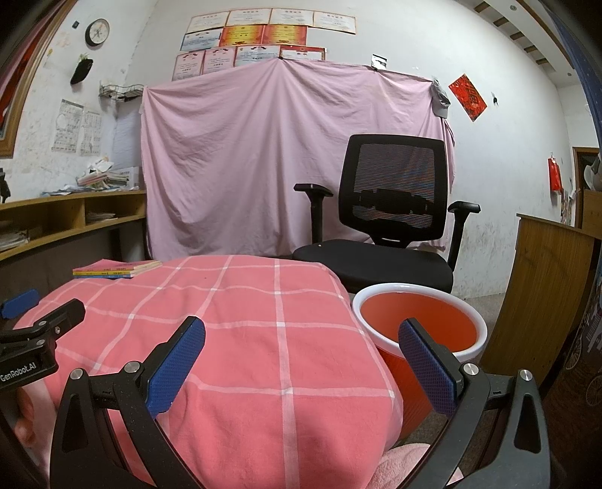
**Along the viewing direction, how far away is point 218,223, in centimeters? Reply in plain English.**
Point 218,223 sits 119.3 cm from the camera.

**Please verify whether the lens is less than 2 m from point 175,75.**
Yes.

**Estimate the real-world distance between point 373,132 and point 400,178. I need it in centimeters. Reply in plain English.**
Point 400,178 lies at a distance from point 373,132 of about 47.0 cm.

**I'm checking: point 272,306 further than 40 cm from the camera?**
No.

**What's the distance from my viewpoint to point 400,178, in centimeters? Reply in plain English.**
The distance from the camera to point 400,178 is 87.3 cm.

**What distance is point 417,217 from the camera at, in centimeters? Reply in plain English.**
From the lens, point 417,217 is about 85.9 cm away.

